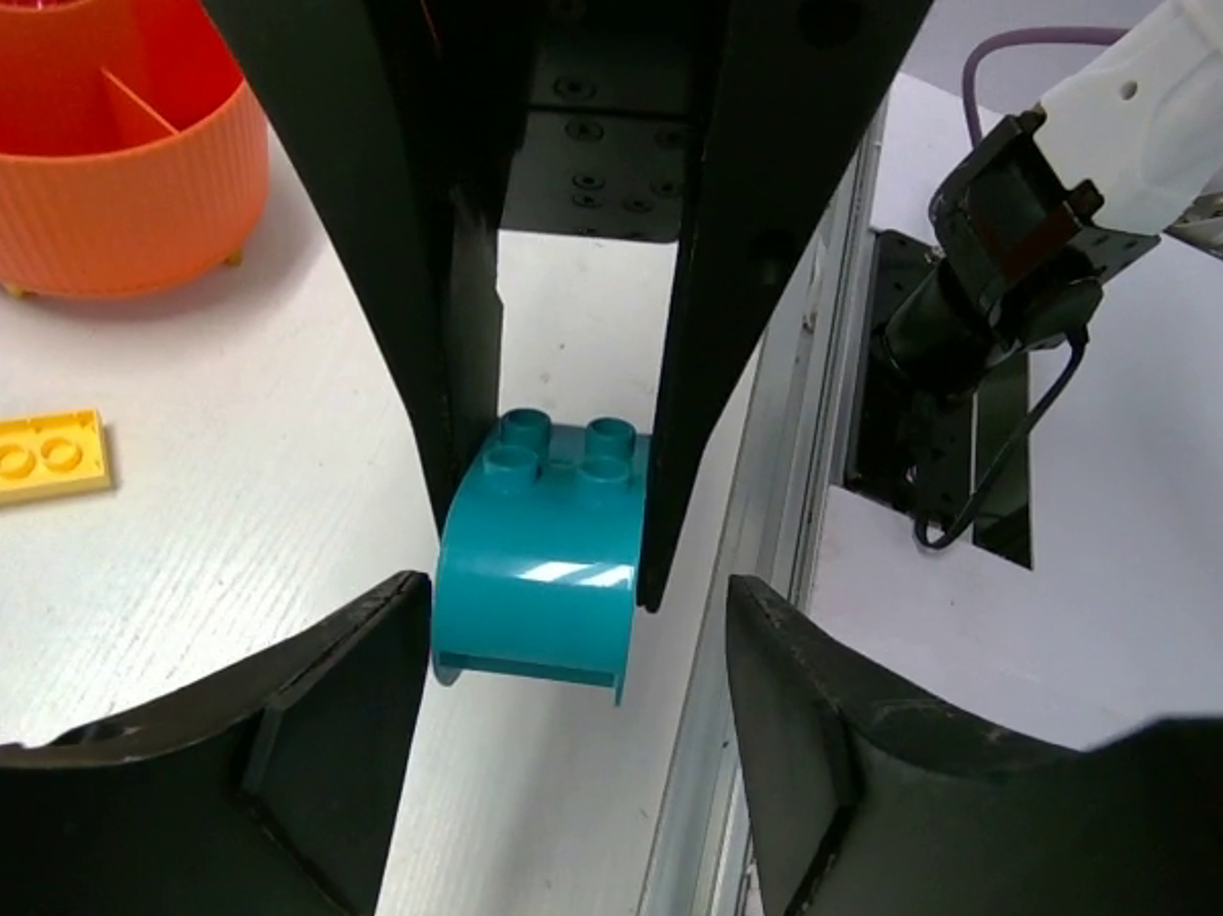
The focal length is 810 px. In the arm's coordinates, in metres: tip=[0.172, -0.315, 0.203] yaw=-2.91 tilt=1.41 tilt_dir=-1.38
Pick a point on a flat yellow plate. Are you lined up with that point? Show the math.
Flat yellow plate: pixel (27, 454)
Going straight down, the gripper lands at: (575, 588)
Offset right in the image: about -0.178 m
Offset up in the image: about 0.106 m
Image right, in the arm's axes = (cos(yaw), sin(yaw)) = (cos(-2.91), sin(-2.91)) = (-0.973, -0.230)
Image up, in the arm's axes = (-sin(yaw), cos(yaw)) = (0.230, -0.973)
Move = offset right * image right + offset up * image up = -0.178 * (-0.973, -0.230) + 0.106 * (0.230, -0.973) = (0.198, -0.062) m
Goal = tip + move = (0.172, -0.315) + (0.198, -0.062) = (0.370, -0.377) m
Length of the move = sqrt(0.198^2 + (-0.062)^2) = 0.207 m
Lined up (within 0.02 m)? 0.207 >= 0.02, so no
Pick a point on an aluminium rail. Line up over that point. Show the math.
Aluminium rail: pixel (784, 512)
Going straight down, the gripper lands at: (575, 588)
Offset right in the image: about 0.150 m
Offset up in the image: about 0.137 m
Image right, in the arm's axes = (cos(yaw), sin(yaw)) = (cos(-2.91), sin(-2.91)) = (-0.973, -0.230)
Image up, in the arm's axes = (-sin(yaw), cos(yaw)) = (0.230, -0.973)
Move = offset right * image right + offset up * image up = 0.150 * (-0.973, -0.230) + 0.137 * (0.230, -0.973) = (-0.114, -0.168) m
Goal = tip + move = (0.172, -0.315) + (-0.114, -0.168) = (0.058, -0.483) m
Length of the move = sqrt((-0.114)^2 + (-0.168)^2) = 0.203 m
Lined up before the move (within 0.02 m)? 0.203 >= 0.02, so no
